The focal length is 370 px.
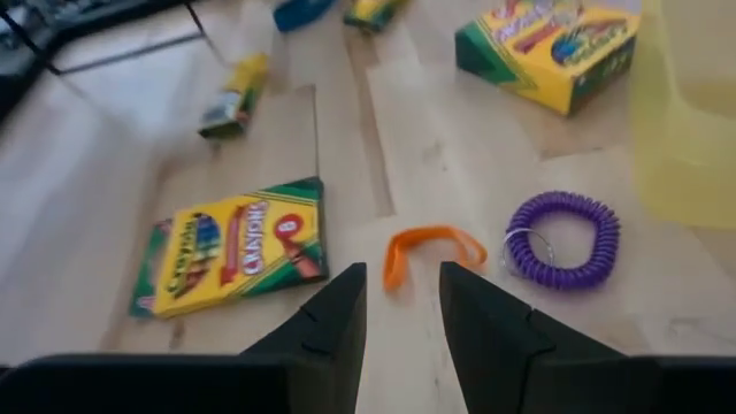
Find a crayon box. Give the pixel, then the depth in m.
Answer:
[234, 244], 0.213 m

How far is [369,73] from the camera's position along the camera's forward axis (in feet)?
1.005

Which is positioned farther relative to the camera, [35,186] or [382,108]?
[35,186]

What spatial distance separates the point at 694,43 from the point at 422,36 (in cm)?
18.9

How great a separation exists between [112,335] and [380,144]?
19.5 cm

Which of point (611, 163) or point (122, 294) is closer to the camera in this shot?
point (611, 163)

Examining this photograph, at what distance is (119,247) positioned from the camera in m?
0.249

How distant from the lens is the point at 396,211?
0.214 m

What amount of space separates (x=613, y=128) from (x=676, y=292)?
0.103 m

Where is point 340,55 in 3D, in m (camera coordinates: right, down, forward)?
(-0.027, -0.139, 0.333)

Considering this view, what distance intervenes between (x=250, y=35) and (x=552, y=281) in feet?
1.287

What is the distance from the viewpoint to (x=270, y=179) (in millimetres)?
254

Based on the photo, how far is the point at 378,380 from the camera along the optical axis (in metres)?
0.162

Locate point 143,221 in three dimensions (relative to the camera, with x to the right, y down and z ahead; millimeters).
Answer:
(-160, 8, 259)

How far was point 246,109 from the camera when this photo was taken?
0.990ft

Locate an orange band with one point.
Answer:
(396,260)

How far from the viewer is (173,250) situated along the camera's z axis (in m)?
0.223

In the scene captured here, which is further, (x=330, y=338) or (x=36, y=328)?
(x=36, y=328)

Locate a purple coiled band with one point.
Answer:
(564, 239)

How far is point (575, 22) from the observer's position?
240 millimetres
